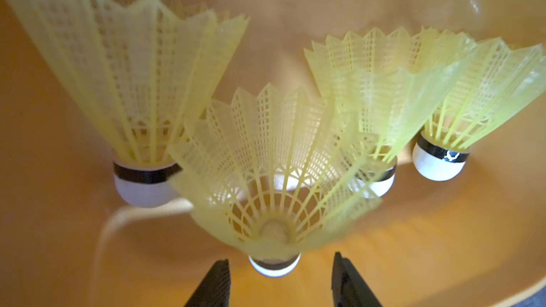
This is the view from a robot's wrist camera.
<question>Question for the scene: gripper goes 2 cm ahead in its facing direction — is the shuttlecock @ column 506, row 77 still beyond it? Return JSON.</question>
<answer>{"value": true}</answer>
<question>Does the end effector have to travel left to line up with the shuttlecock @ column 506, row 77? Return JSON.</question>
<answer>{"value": false}</answer>
